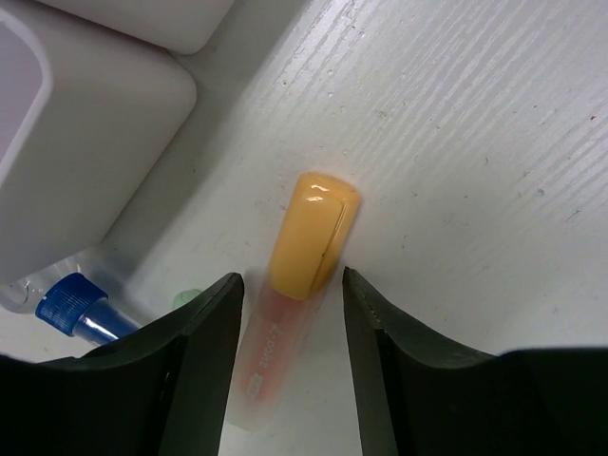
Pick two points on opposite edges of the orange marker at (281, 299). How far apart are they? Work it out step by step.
True span: about 2.3 cm
Endpoints: (260, 292), (315, 312)
Span in the image = sqrt((315 - 260)^2 + (312 - 292)^2) = 59 px
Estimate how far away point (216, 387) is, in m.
0.11
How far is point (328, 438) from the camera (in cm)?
17.4
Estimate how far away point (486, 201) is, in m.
0.13
